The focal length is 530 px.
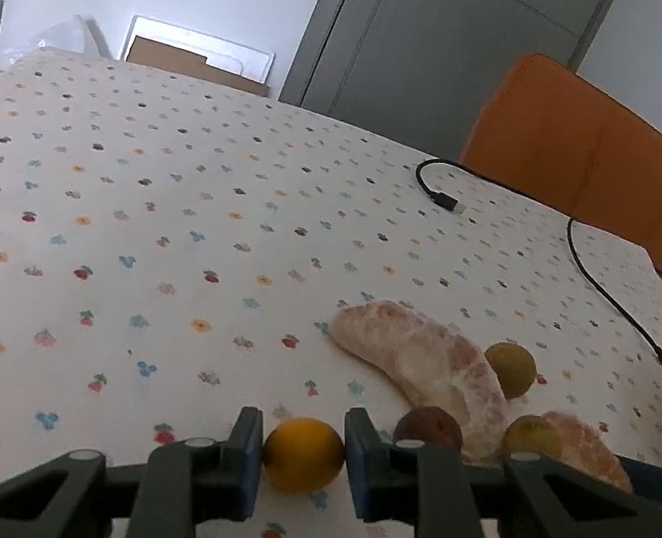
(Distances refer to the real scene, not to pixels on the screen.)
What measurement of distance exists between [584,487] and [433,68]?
1.687 m

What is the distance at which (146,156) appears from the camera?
29.4cm

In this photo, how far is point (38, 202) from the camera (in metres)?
0.220

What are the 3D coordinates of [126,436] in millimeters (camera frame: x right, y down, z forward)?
(-62, 51, 148)

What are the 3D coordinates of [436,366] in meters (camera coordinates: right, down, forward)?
(0.044, 0.040, 0.215)

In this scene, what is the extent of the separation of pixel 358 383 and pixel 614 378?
19.4 centimetres

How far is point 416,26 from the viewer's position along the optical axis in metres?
1.516

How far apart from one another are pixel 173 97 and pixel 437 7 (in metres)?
1.368

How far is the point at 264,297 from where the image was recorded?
23.2cm

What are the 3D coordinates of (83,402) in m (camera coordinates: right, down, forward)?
(-0.078, 0.042, 0.151)

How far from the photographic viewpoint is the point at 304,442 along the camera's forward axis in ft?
0.429

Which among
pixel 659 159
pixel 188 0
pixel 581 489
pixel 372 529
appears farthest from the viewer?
pixel 188 0

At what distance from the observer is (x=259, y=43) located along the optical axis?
5.011 feet

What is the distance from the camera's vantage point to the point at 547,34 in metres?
1.545

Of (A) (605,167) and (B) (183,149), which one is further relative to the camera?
(A) (605,167)

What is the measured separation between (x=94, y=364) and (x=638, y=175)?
33.15 inches

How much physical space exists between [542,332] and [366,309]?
140 millimetres

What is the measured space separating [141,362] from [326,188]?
0.207 metres

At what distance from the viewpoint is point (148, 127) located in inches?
12.92

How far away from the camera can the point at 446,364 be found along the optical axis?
8.56 inches

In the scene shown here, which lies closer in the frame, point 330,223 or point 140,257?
point 140,257

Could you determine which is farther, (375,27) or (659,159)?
(375,27)

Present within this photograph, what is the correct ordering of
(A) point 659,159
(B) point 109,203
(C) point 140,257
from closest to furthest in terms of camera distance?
(C) point 140,257
(B) point 109,203
(A) point 659,159
